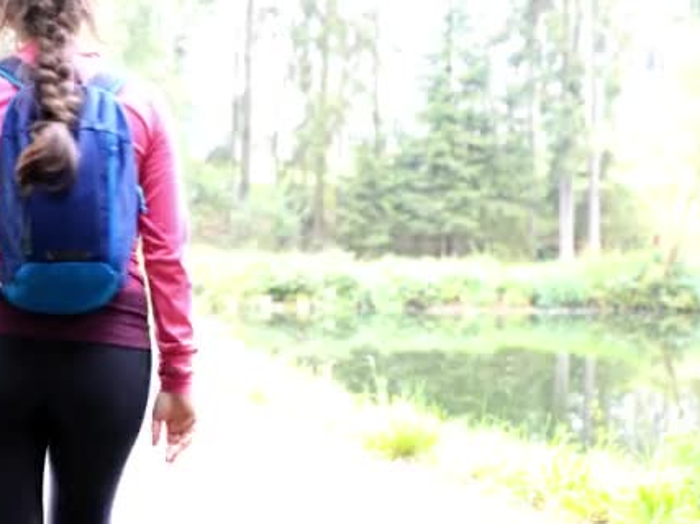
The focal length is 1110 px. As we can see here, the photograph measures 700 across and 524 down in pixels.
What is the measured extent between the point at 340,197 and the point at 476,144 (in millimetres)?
4411

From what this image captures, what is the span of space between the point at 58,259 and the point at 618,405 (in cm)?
983

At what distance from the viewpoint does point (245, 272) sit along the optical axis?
2390cm

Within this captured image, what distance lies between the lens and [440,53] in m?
34.0

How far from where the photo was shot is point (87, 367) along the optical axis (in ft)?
5.71

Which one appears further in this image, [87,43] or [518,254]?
[518,254]

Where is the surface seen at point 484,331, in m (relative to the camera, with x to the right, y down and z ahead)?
(2.40, 1.25, 19.89)

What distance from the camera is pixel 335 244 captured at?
1294 inches

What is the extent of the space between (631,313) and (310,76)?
12757 millimetres

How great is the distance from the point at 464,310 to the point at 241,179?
10.5m

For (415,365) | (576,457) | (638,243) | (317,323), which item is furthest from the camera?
(638,243)

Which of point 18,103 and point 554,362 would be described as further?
point 554,362

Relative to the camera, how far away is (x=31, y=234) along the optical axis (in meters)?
1.69

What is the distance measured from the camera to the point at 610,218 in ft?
113

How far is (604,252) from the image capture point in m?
30.0

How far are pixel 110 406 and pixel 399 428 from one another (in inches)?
161

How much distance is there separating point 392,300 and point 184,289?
75.4 feet

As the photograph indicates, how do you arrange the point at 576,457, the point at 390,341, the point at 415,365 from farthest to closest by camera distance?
the point at 390,341
the point at 415,365
the point at 576,457

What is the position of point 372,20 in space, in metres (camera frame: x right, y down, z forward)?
(0.69, -7.24, 33.25)

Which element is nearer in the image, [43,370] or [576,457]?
[43,370]

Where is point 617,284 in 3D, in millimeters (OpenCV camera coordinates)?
(6111, 506, 25532)

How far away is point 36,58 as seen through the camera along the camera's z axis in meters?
1.78

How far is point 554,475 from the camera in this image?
5.03m
